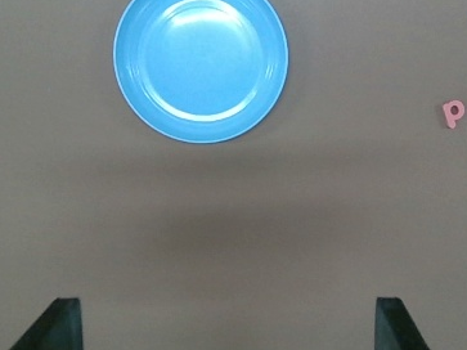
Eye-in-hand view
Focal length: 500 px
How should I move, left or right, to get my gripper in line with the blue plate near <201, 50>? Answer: Left for the blue plate.
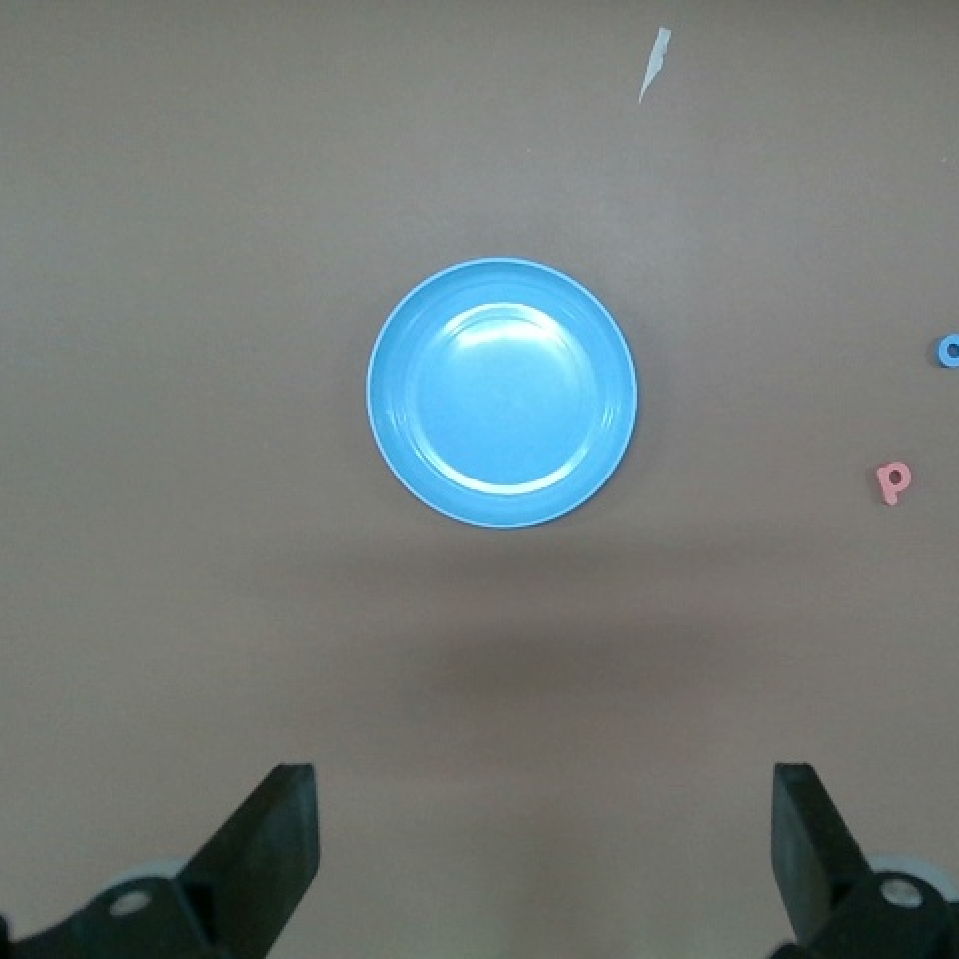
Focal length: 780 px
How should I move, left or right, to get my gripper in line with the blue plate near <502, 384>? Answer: Left for the blue plate.
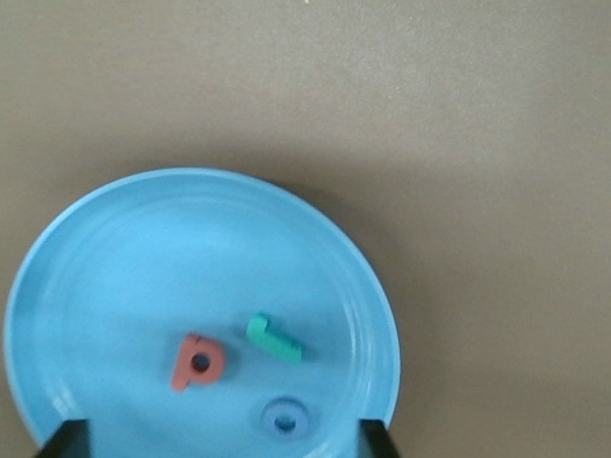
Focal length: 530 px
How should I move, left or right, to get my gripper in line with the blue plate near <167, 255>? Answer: Left for the blue plate.
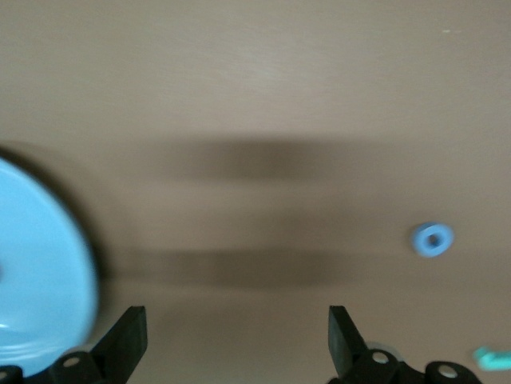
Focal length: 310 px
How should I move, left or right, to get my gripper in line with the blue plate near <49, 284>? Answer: Left for the blue plate near <49, 284>.
